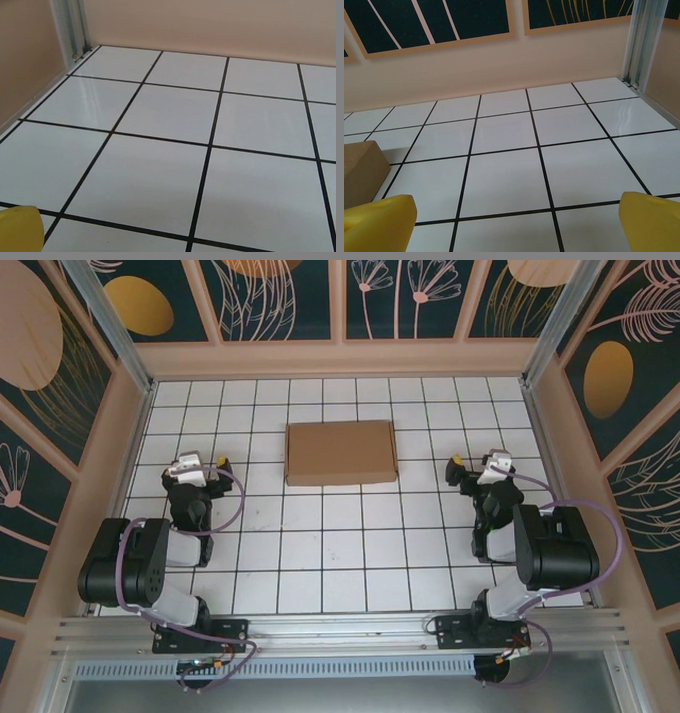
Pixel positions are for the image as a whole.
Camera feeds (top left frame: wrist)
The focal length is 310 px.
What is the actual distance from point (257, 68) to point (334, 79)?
102 mm

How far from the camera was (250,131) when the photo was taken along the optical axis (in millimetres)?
311

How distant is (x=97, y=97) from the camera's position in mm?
369

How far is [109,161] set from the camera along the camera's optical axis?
28.4cm

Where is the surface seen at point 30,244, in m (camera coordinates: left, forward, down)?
(0.039, 0.093, 0.034)

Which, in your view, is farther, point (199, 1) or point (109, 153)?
point (199, 1)

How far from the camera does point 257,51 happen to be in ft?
1.535

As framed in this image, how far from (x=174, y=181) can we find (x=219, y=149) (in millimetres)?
56

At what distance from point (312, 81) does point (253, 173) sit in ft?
0.630

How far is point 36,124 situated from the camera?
0.331 metres

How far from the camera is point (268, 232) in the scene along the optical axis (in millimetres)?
220

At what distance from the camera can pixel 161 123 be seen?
0.327 m

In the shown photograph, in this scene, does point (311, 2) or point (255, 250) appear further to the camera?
point (311, 2)

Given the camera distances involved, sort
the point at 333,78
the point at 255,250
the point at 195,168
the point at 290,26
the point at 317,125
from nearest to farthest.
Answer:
the point at 255,250 → the point at 195,168 → the point at 317,125 → the point at 333,78 → the point at 290,26

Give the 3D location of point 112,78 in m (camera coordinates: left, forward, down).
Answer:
(0.071, 0.405, -0.062)

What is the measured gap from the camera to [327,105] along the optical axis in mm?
342

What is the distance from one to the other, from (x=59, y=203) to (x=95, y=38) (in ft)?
1.141

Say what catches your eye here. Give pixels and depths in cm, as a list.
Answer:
- low peach wall (255, 22): 44.3 cm
